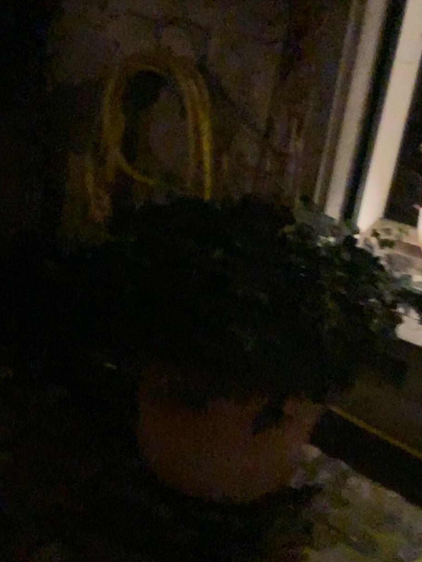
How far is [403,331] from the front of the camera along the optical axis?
2.01 m

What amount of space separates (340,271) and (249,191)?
0.50 metres

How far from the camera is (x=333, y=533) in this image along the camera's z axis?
1782 millimetres

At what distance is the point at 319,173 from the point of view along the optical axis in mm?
2074

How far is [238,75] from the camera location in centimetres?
200

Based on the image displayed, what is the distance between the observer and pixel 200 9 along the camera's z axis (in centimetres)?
198

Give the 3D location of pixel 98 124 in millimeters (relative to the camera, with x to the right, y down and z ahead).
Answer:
(-366, -512, 2394)

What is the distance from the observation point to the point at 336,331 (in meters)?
1.55

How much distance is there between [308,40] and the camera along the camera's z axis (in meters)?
1.94

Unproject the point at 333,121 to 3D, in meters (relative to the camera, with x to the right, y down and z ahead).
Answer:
(0.33, -0.43, 1.98)

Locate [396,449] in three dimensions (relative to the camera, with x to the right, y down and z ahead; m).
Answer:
(0.52, 0.47, 2.09)

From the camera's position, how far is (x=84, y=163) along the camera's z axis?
8.14 ft

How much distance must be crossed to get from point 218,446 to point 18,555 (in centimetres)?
49

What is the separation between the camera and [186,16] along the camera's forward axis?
2006 millimetres
